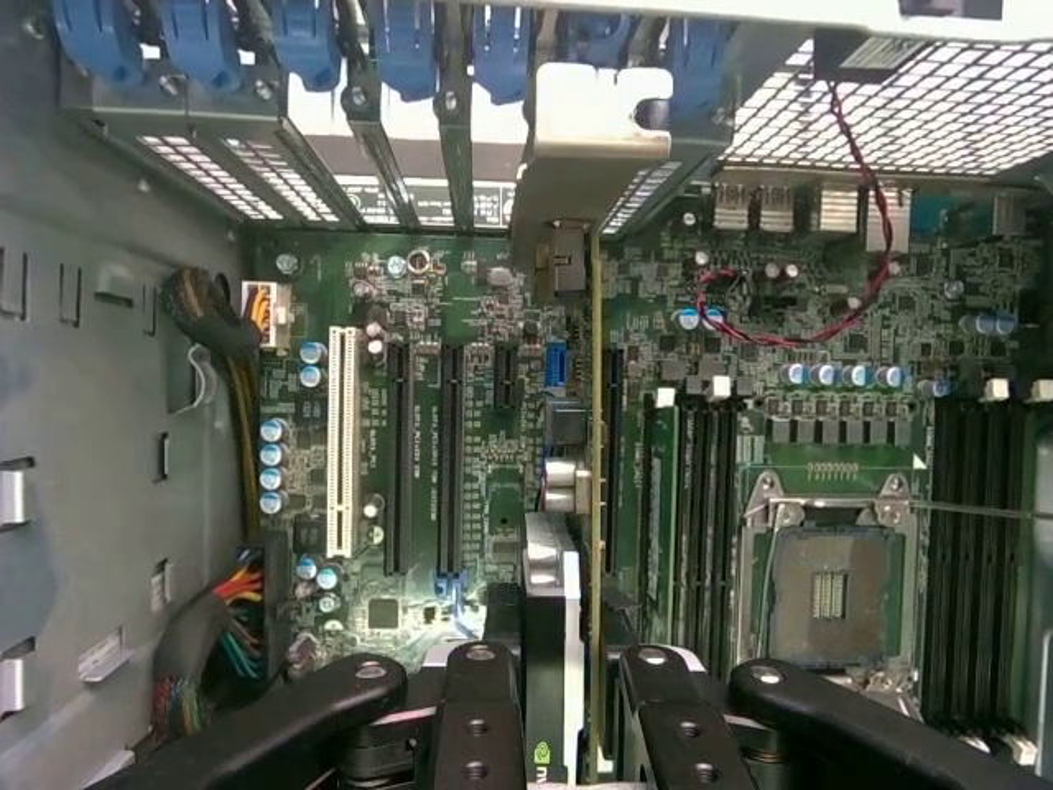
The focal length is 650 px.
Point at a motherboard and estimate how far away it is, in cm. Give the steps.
Position in the image: (765, 473)
Edges: (267, 421), (939, 454)
Span in the image = √((939 − 267)² + (454 − 421)²) = 673 px
Actual span ≈ 27.2 cm
Depth = focal length × actual span ÷ span in the image = 650 × 27.2 ÷ 673 = 26.3 cm
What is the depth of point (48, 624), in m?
0.14
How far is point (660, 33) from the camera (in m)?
0.14
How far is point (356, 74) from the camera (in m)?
0.14
